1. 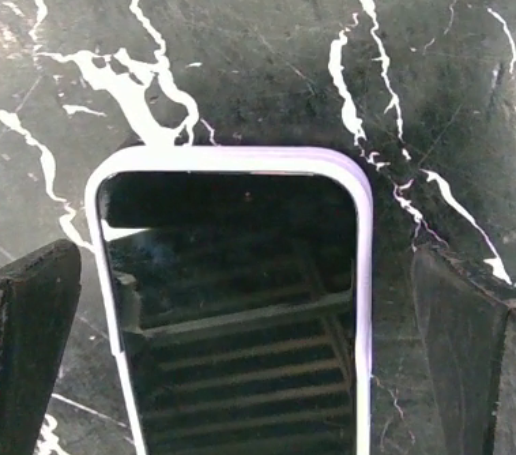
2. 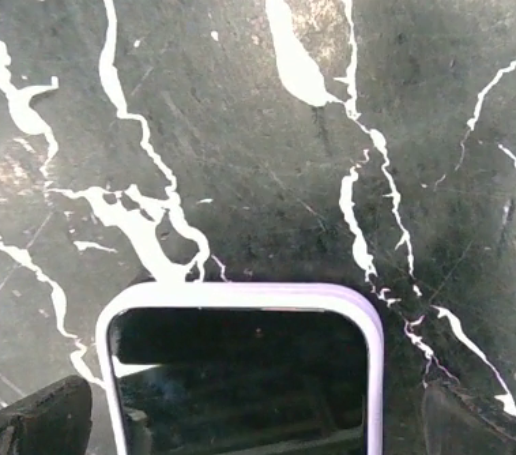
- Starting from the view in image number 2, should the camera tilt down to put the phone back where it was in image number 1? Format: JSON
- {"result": "yes"}
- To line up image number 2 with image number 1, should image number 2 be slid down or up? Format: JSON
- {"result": "up"}
